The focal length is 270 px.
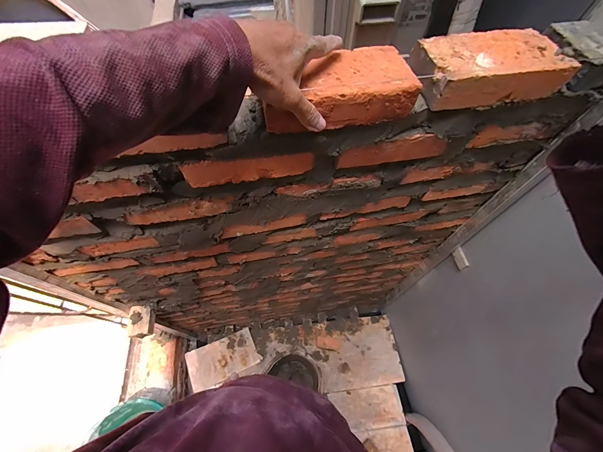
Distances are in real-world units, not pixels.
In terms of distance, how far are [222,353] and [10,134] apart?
1297 millimetres

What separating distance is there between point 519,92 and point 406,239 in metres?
0.45

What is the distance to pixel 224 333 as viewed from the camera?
132.5 centimetres

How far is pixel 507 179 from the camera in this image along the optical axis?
1.845 ft

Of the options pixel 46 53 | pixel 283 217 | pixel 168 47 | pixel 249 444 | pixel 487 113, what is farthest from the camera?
pixel 283 217

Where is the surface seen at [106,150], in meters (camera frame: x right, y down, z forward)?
(-0.147, -0.057, 0.206)

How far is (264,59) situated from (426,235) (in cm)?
66.3

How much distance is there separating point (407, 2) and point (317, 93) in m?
0.39

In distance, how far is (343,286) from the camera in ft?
3.54

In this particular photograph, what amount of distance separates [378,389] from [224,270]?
98.9 centimetres

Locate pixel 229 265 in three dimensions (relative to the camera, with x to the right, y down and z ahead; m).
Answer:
(-0.179, 0.098, 0.681)

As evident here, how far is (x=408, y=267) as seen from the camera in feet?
3.27

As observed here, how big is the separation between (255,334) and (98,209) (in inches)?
42.69

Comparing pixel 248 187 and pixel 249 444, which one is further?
pixel 248 187

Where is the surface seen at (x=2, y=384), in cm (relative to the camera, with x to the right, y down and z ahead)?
(-115.2, 61.1, 105.4)

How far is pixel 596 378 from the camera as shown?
197 mm

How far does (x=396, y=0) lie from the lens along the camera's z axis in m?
0.50

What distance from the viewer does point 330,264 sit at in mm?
820

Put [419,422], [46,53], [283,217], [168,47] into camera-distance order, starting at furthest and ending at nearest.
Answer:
[419,422] → [283,217] → [168,47] → [46,53]

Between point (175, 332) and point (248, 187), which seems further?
point (175, 332)

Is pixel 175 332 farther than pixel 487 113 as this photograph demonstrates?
Yes

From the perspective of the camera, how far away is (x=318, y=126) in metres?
0.32

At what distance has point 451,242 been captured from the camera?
79.1 centimetres
